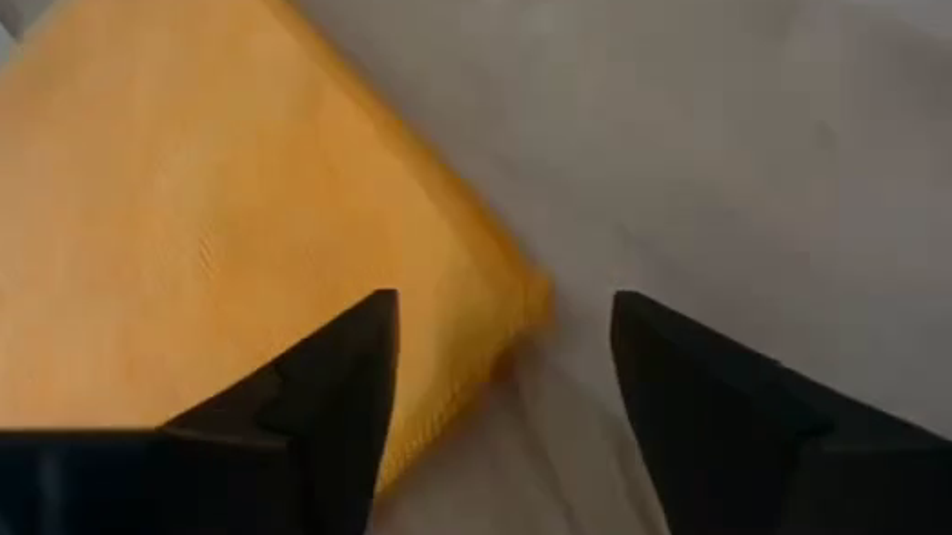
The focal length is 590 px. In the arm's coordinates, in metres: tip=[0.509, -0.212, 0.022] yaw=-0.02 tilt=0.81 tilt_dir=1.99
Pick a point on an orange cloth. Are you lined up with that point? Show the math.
Orange cloth: at (175, 190)
Spot straight below the gripper: (552, 340)
Offset right in the picture ≈ -0.112 m
Offset up in the picture ≈ 0.051 m
Picture right, in the arm's axes = (cos(yaw), sin(yaw)) = (cos(-0.02), sin(-0.02)) = (1.000, -0.020)
Picture up, in the arm's axes = (-sin(yaw), cos(yaw)) = (0.020, 1.000)
Move = offset right · picture right + offset up · picture up = -0.112 · (1.000, -0.020) + 0.051 · (0.020, 1.000) = (-0.111, 0.053) m
Goal = tip + move = (0.509, -0.212) + (-0.111, 0.053) = (0.398, -0.159) m
Length of the move = √((-0.111)² + 0.053²) = 0.123 m
Lined up (within 0.02 m)? 0.123 ≥ 0.02, so no
